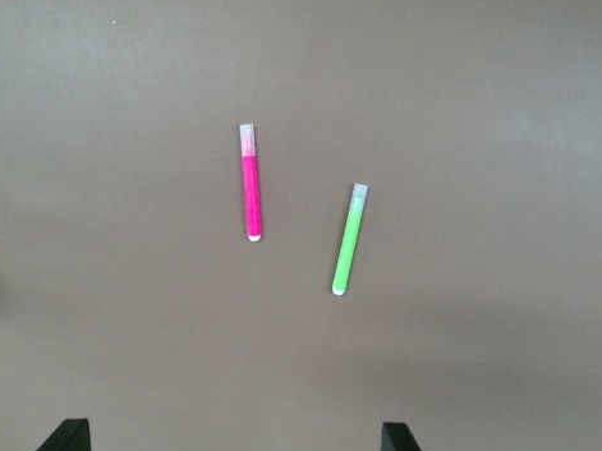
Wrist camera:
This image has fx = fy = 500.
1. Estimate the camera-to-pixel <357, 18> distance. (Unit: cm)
54.3 cm
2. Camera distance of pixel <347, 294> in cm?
58.7 cm
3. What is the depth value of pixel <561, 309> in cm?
59.2 cm
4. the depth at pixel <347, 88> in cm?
55.3 cm
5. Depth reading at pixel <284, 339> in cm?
59.5 cm
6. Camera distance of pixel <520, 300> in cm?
59.0 cm
